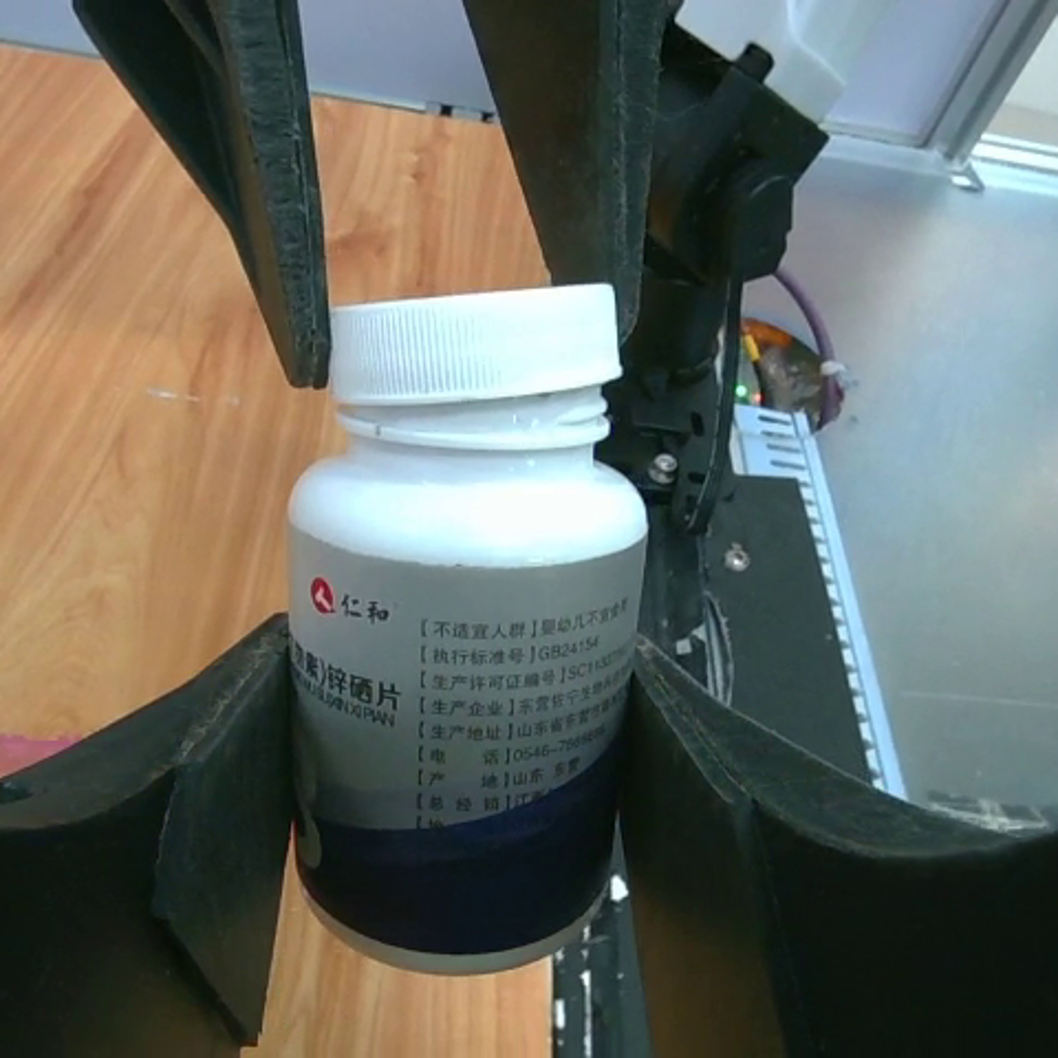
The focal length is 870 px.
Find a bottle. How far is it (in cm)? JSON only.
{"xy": [468, 549], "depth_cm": 10.0}
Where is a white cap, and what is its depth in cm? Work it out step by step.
Pixel: (508, 342)
Endpoints: (331, 360), (617, 334)
Apparent span = sqrt((617 - 331)^2 + (360 - 334)^2) = 287 px
Real span ≈ 3.6 cm
Distance = focal length * real span / apparent span = 870 * 3.6 / 287 = 10.9 cm
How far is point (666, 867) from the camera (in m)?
0.10
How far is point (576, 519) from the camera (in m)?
0.10
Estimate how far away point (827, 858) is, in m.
0.06
